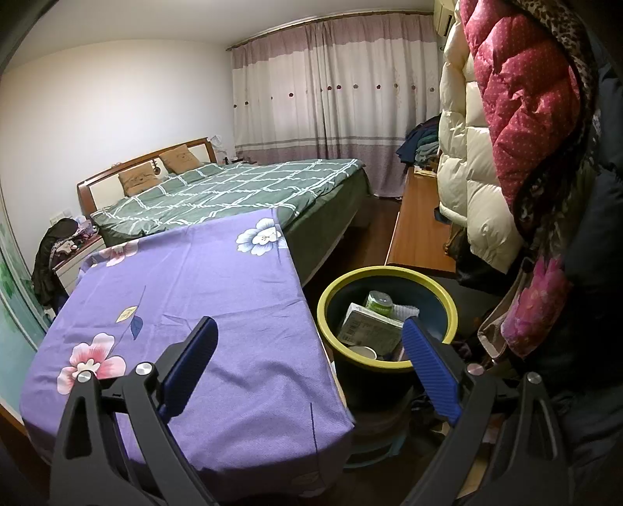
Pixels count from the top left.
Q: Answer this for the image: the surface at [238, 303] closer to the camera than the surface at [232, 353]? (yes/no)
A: no
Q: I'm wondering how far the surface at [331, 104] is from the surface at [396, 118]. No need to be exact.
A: 83 centimeters
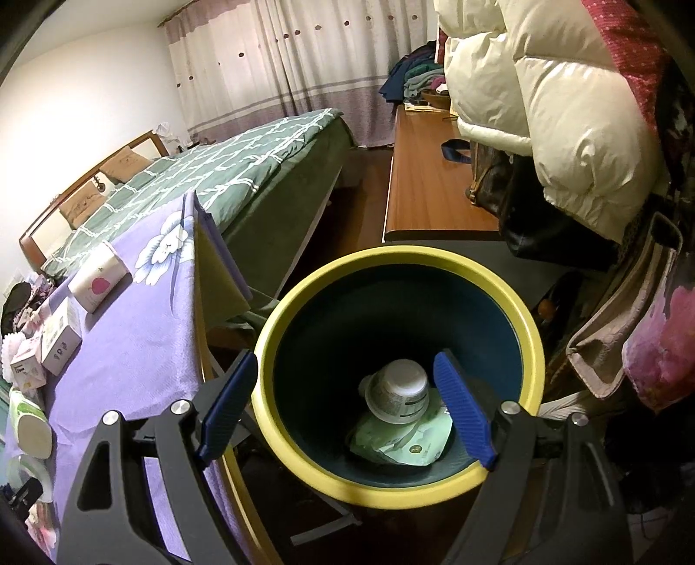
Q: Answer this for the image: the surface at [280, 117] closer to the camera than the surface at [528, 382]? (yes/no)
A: no
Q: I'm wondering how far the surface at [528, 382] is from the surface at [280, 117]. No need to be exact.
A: 307 centimeters
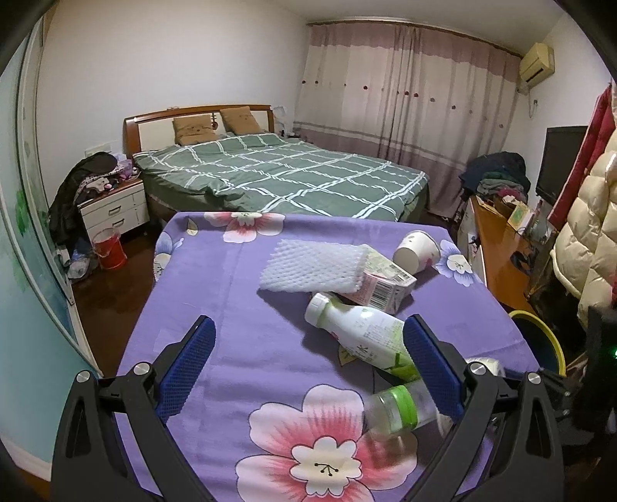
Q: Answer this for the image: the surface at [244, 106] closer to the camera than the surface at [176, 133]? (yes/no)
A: no
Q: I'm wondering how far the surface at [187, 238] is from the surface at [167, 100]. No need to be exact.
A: 216 centimeters
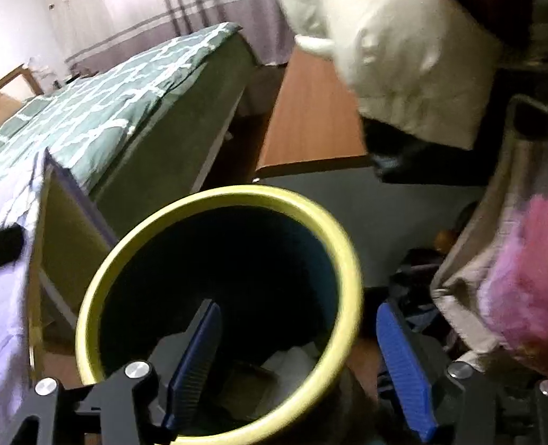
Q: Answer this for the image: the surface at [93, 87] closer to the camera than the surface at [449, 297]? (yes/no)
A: no
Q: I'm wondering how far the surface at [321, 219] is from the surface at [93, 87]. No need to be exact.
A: 205 centimeters
